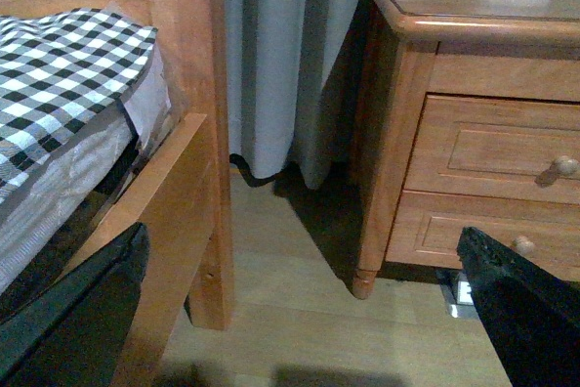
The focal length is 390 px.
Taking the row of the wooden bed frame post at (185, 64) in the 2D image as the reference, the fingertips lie below it.
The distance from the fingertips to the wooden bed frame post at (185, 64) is 32.2 centimeters.
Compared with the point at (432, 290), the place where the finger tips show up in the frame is higher.
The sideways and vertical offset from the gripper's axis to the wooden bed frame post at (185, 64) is 9.0 centimeters to the left and 4.5 centimeters down.
